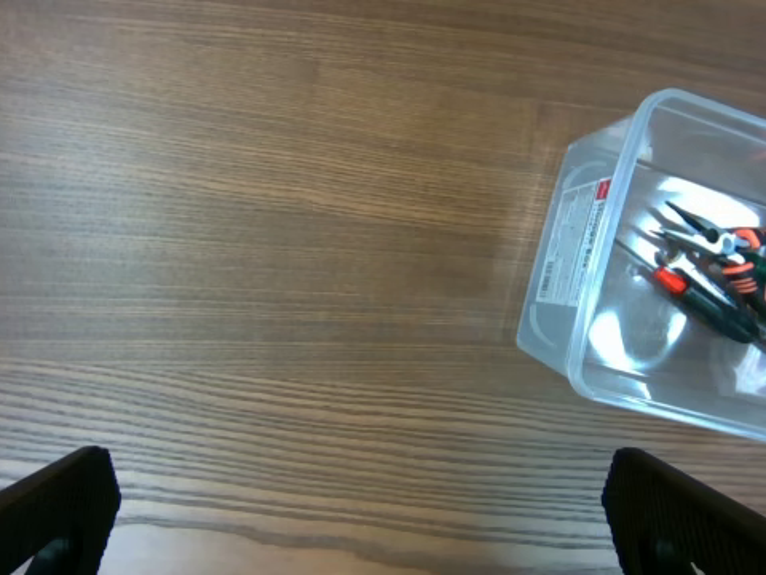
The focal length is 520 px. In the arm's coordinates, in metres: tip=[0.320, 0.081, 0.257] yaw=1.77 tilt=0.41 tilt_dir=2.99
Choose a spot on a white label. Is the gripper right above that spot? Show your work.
White label: pixel (565, 240)
Going straight down, the gripper lands at: (305, 310)
Error right in the picture ≈ 0.169 m
Error up in the picture ≈ 0.050 m
Picture right, in the arm's axes = (cos(yaw), sin(yaw)) = (cos(1.77), sin(1.77)) = (-0.198, 0.980)
Picture up, in the arm's axes = (-sin(yaw), cos(yaw)) = (-0.980, -0.198)
Move = error right * picture right + error up * picture up = 0.169 * (-0.198, 0.980) + 0.050 * (-0.980, -0.198) = (-0.082, 0.156) m
Goal = tip + move = (0.320, 0.081) + (-0.082, 0.156) = (0.238, 0.237) m
Length of the move = sqrt((-0.082)^2 + 0.156^2) = 0.176 m
Lined up (within 0.02 m)? 0.176 >= 0.02, so no
